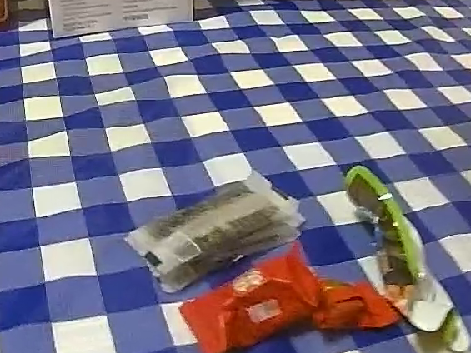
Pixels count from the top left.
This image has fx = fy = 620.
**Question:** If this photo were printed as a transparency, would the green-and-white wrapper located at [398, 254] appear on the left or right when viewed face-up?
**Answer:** Right

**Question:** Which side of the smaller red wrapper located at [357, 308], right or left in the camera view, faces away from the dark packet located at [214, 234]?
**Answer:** Right

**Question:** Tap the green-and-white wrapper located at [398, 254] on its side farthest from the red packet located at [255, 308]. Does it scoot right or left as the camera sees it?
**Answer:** Left

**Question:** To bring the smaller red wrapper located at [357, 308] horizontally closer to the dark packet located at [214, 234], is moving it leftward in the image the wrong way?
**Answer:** No

